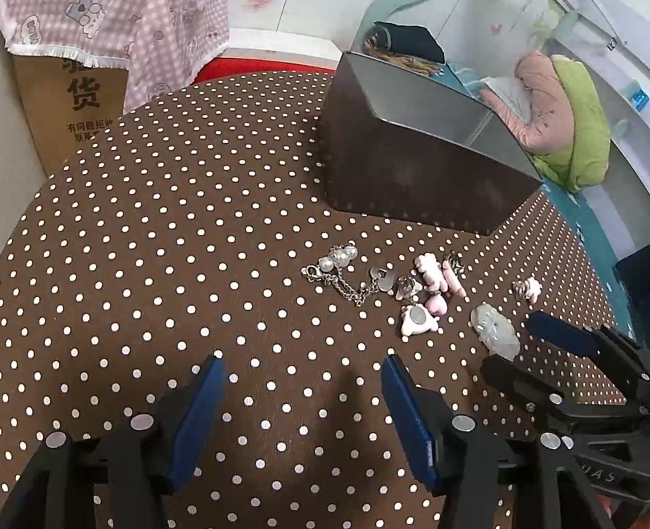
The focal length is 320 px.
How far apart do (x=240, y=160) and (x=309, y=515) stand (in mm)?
200

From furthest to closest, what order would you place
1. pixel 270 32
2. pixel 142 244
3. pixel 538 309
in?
pixel 270 32, pixel 538 309, pixel 142 244

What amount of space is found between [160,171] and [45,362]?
4.98 inches

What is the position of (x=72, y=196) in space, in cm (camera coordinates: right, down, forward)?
(-14.7, -4.3, 14.0)

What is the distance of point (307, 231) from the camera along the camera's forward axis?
0.581 feet

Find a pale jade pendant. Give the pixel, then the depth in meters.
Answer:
(496, 330), 0.176 meters

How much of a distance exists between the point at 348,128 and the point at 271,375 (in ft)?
0.44

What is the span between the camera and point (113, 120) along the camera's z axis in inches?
26.33

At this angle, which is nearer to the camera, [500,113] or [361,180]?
[361,180]

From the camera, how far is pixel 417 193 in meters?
0.18

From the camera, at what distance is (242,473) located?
104 mm

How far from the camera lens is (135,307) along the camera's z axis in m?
0.12

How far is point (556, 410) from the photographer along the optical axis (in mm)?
106

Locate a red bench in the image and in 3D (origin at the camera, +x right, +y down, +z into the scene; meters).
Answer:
[265,66], at (-0.213, -0.755, 1.019)

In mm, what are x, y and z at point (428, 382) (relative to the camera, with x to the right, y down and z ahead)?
(55, 61, 152)

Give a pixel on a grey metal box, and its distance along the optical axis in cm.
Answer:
(411, 159), 16.1 cm

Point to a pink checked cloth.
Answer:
(120, 15)

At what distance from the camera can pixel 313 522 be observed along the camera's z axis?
0.328 feet

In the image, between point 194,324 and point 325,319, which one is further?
point 325,319

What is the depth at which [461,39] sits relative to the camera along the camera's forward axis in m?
1.31

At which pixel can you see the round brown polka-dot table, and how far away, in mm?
(151,256), 140 mm

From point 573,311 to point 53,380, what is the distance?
0.39 m
